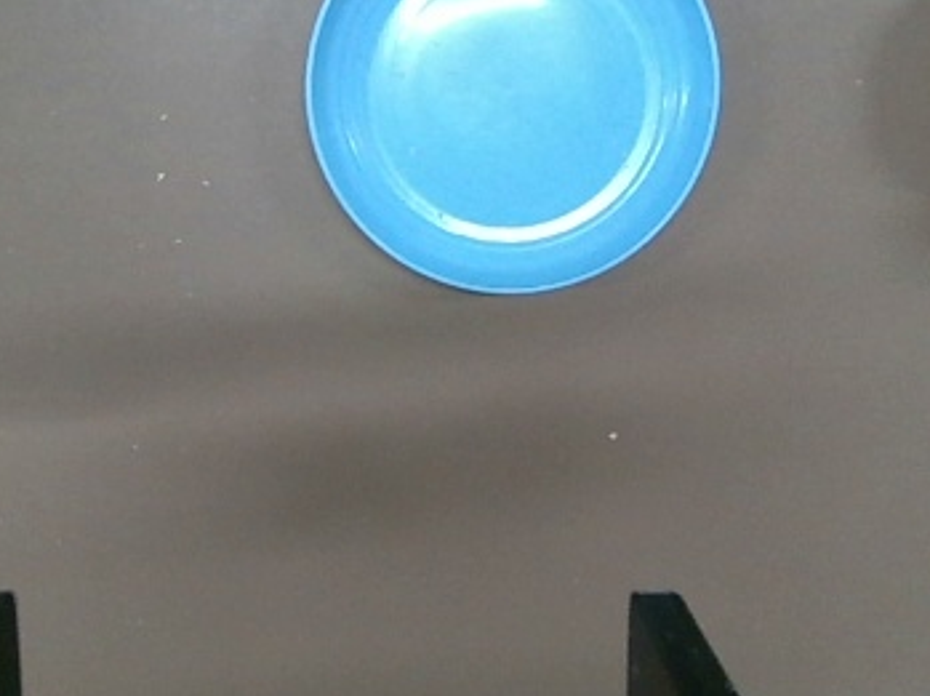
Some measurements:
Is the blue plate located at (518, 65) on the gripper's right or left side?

right

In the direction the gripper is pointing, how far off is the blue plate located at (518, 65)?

0.355 m

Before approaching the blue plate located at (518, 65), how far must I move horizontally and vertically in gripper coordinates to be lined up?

right: 0.071 m / up: 0.109 m

